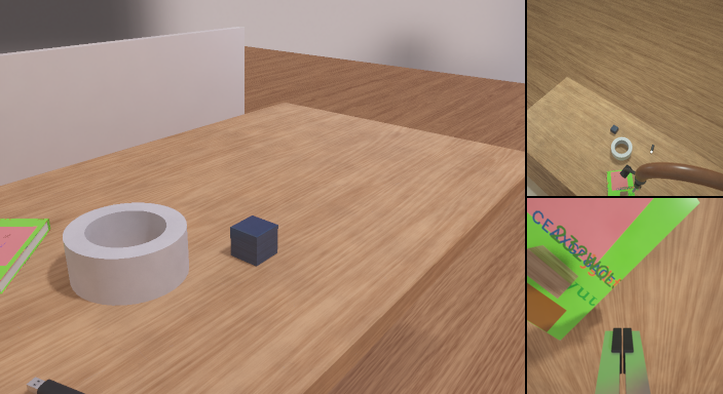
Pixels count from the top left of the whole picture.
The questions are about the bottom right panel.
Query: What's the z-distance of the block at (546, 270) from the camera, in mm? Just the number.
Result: 99
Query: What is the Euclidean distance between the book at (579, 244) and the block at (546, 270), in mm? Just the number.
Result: 34
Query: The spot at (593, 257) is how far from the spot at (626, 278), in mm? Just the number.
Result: 40
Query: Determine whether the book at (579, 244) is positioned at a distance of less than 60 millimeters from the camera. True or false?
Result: False.
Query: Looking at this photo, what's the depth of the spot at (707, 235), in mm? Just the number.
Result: 123
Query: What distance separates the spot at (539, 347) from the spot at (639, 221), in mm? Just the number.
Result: 196
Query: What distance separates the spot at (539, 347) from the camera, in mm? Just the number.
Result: 181
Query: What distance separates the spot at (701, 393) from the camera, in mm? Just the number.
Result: 233
